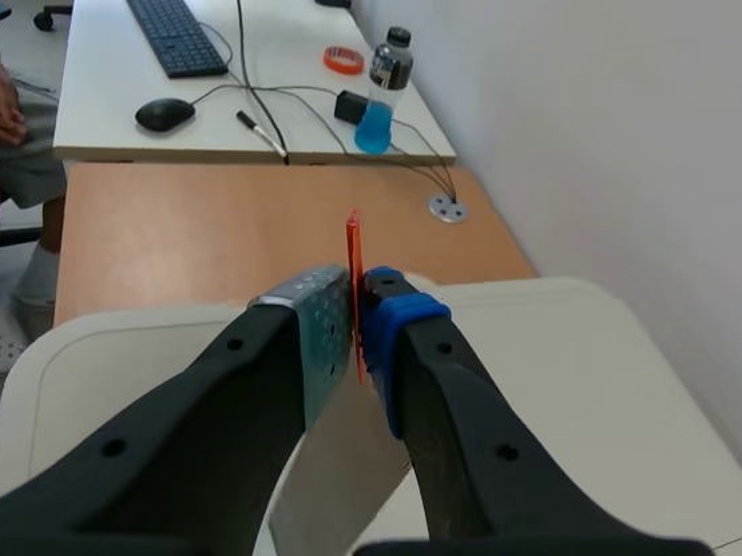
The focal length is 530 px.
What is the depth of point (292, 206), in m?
0.847
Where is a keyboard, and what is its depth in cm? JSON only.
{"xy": [186, 54], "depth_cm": 101.8}
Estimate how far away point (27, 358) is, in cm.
34.9
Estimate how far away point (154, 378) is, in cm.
36.5
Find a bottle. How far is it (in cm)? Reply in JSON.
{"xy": [391, 67], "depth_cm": 87.0}
